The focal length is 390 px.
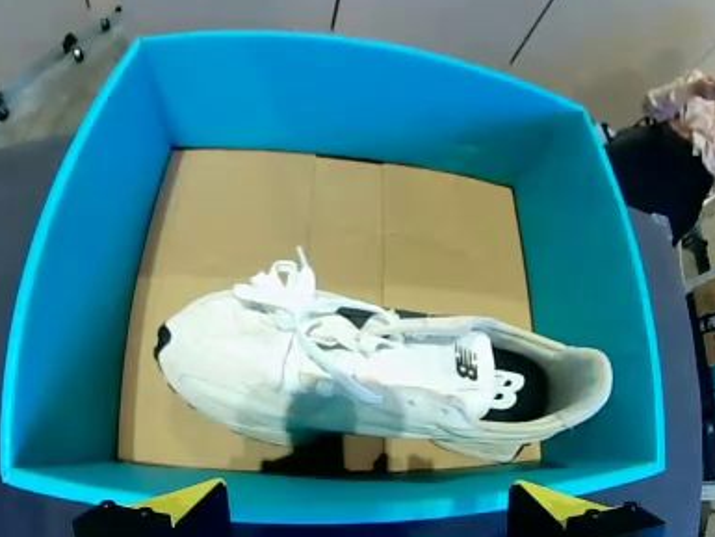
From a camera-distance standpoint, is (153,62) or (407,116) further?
(407,116)

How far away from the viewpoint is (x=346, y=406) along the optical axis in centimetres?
19.9

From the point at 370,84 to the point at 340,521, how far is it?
29.6 centimetres

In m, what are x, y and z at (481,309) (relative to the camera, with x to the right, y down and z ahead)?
(0.111, 0.034, 0.338)

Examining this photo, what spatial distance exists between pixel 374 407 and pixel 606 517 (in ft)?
0.453

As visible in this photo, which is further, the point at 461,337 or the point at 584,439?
the point at 584,439

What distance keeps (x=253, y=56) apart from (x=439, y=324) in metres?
0.236

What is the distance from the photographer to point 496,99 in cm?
29.7

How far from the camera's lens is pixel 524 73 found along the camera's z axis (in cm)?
162.4

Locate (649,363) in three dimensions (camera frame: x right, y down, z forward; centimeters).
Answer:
(19.1, 5.2, 19.9)

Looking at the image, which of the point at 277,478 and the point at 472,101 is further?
the point at 472,101

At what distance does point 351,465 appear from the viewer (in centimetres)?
26.2

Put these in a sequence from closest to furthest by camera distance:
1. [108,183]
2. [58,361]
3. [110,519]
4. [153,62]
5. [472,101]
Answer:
[110,519], [58,361], [108,183], [153,62], [472,101]

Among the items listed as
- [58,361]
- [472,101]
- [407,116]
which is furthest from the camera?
[407,116]

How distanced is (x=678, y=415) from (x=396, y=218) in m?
0.428

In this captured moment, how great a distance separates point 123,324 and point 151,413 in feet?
0.237

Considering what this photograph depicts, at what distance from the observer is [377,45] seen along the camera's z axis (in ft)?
0.850

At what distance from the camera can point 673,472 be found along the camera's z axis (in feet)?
1.017

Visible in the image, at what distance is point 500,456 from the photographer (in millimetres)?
266

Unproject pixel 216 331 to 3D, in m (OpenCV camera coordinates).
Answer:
(-0.086, 0.036, 0.224)

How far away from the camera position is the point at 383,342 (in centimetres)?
20.9

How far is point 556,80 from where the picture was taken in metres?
1.624

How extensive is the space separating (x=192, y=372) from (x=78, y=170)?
0.473ft
